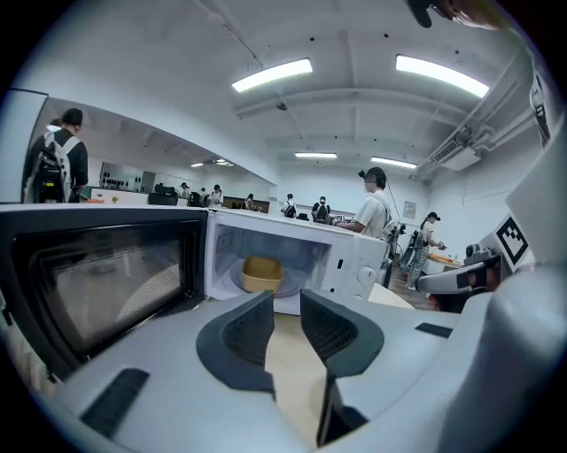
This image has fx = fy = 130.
**If you stretched a string from point (x=355, y=185) straight to point (x=239, y=142), how long would it be? Answer in feet. Use a full sentence.**
A straight line from point (x=355, y=185) to point (x=239, y=142) would be 12.8 feet long.

**Depth reading at point (x=239, y=142)? Answer in feet. Use a full sentence.**
Relative to the camera, point (x=239, y=142) sits at a depth of 10.2 feet.

**What's the distance to point (x=229, y=184) from the camera position? Answer in feet. Use a full sentence.**
The camera is separated from point (x=229, y=184) by 15.1 feet.

**Of point (x=355, y=185) and point (x=312, y=123), which sits deeper in the scene? Use a full sentence.**
Ranking point (x=355, y=185) and point (x=312, y=123) by depth, the farther comes out as point (x=355, y=185).

**Give the depth of point (x=294, y=187) relative to the camera. Answer in feet. Use a full sentence.**
The estimated depth of point (x=294, y=187) from the camera is 16.0 feet.

**Find the depth of point (x=202, y=138). Answer in feet. Use a full sentence.**
The distance between the lens and point (x=202, y=138) is 7.4 feet.

**Checking: how far is point (x=299, y=206) from my camera right now? Answer in feet. Use a full sentence.**
Point (x=299, y=206) is at a depth of 15.7 feet.

